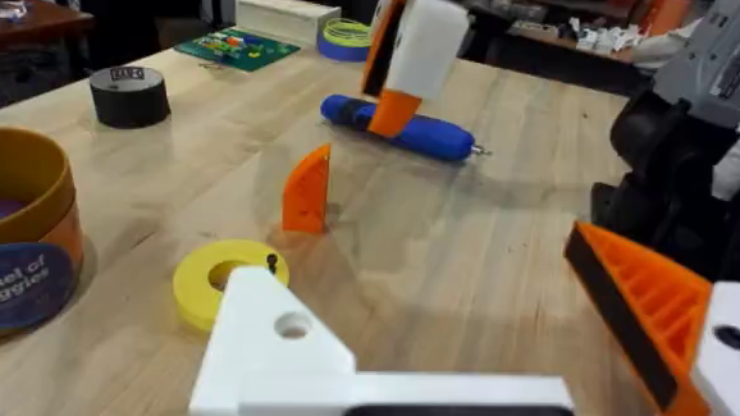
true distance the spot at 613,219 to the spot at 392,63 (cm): 29
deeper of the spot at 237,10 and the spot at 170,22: spot at 170,22
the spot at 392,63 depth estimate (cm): 29
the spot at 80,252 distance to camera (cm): 34
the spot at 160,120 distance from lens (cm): 59
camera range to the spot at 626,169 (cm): 65
